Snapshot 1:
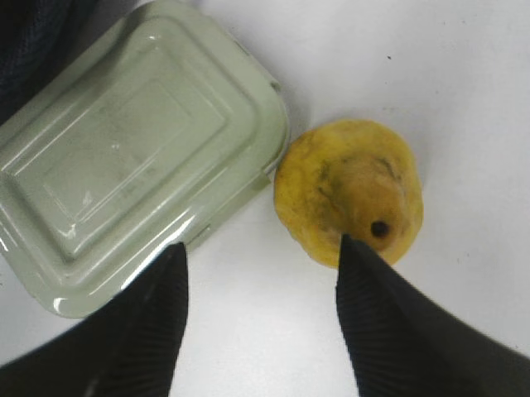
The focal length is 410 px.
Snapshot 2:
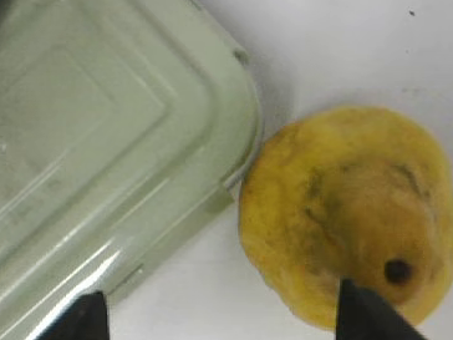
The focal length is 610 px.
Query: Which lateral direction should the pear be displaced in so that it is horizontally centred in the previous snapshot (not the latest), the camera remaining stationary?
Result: Left.
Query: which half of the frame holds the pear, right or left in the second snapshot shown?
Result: Right.
